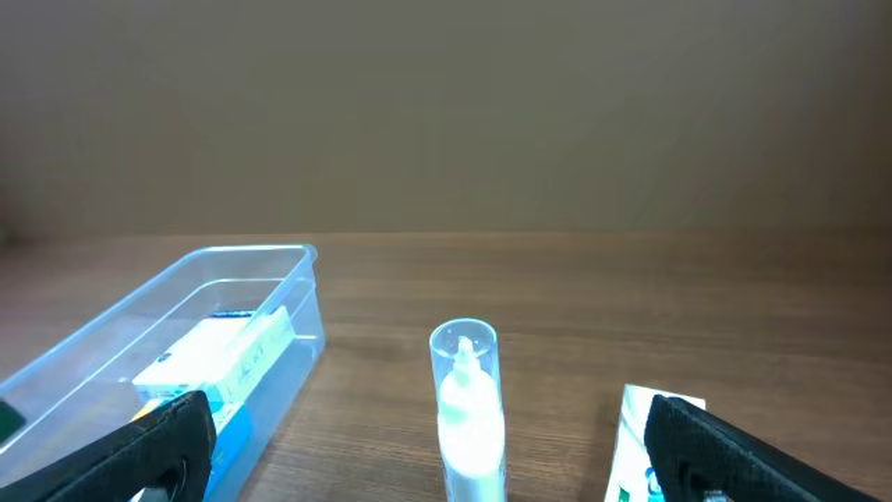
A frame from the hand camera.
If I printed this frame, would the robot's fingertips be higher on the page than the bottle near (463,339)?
No.
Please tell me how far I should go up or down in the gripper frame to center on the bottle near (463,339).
The up/down offset of the bottle near (463,339) from the tool axis, in the end effector's frame, is 4.5 cm down.
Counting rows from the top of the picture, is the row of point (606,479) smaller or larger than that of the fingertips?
The row number is larger for point (606,479).
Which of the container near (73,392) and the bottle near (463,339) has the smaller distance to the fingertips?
The bottle is nearer.
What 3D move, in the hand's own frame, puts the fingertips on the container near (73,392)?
It's 25.3 cm to the left, 14.5 cm down and 16.4 cm forward.
